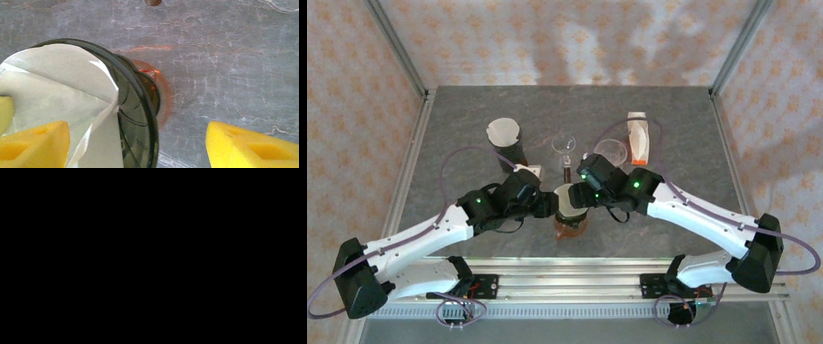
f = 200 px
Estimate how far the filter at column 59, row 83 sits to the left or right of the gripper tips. Left: 43mm
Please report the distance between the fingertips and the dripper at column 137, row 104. About 12mm
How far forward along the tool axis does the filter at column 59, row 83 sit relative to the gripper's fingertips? About 23mm
